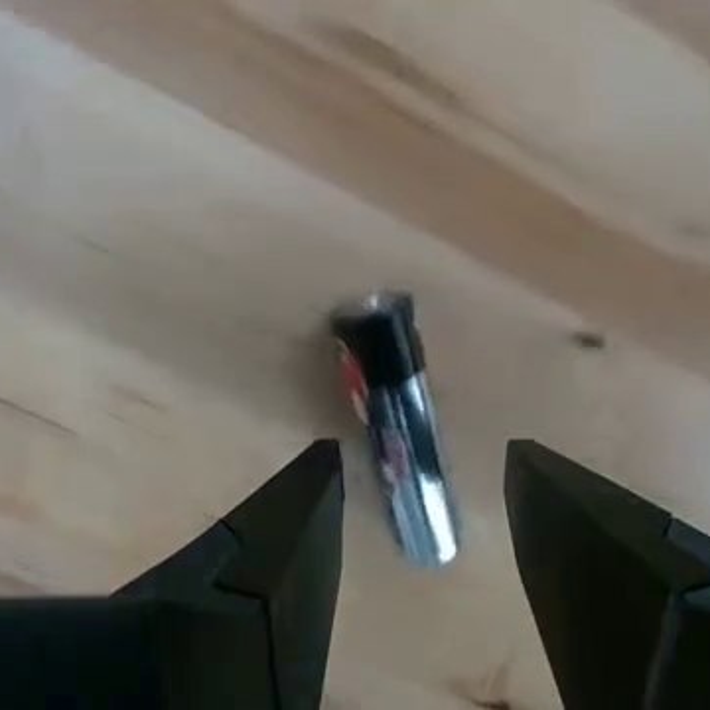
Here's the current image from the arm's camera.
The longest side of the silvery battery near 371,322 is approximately five centimetres.
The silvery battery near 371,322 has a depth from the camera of eleven centimetres.
